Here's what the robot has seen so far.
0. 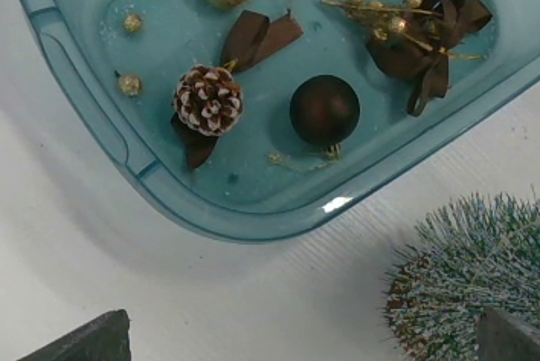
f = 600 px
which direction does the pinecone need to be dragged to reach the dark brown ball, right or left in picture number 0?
right

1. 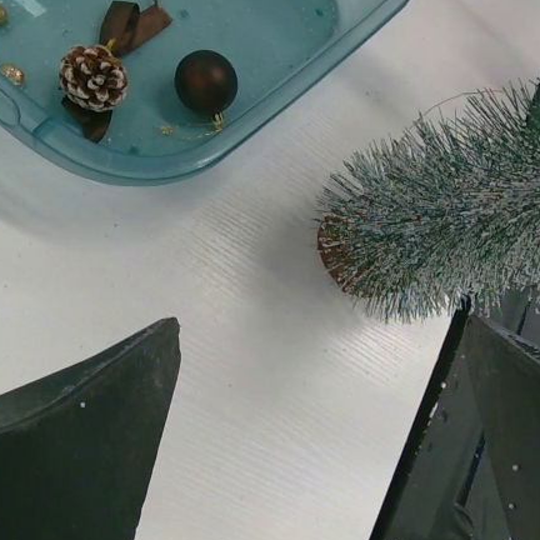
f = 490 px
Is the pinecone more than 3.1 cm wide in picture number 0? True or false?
true

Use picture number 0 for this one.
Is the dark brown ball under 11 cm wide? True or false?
true

